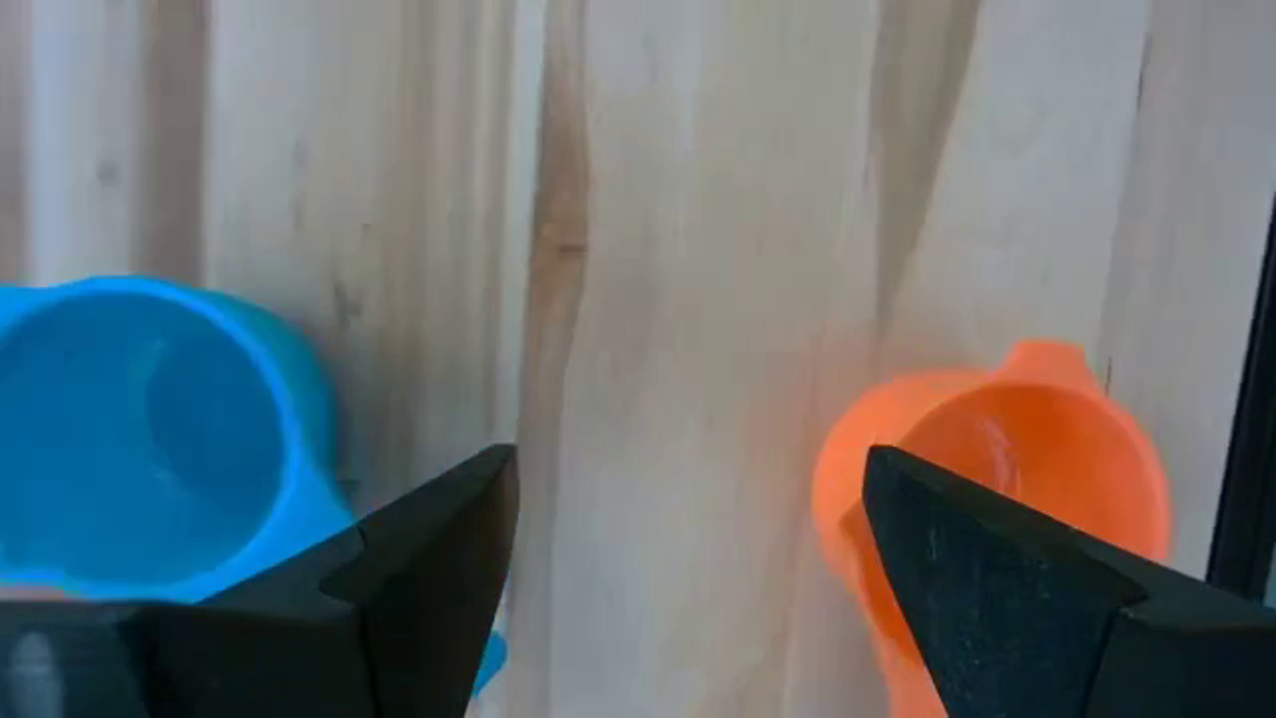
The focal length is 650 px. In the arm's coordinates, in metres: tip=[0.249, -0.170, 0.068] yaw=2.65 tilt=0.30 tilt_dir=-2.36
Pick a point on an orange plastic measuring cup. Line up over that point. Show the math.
Orange plastic measuring cup: pixel (1021, 427)
Going straight down, the gripper lands at: (652, 410)
Gap right in the picture ≈ 0.100 m
Gap up in the picture ≈ -0.003 m
Picture right, in the arm's axes = (cos(yaw), sin(yaw)) = (cos(2.65), sin(2.65)) = (-0.882, 0.472)
Picture up, in the arm's axes = (-sin(yaw), cos(yaw)) = (-0.472, -0.882)
Move = gap right * picture right + gap up * picture up = 0.100 * (-0.882, 0.472) + (-0.003) * (-0.472, -0.882) = (-0.087, 0.050) m
Goal = tip + move = (0.249, -0.170) + (-0.087, 0.050) = (0.162, -0.120) m
Length of the move = sqrt((-0.087)^2 + 0.050^2) = 0.100 m
Lined up before the move (within 0.02 m)? 0.100 >= 0.02, so no
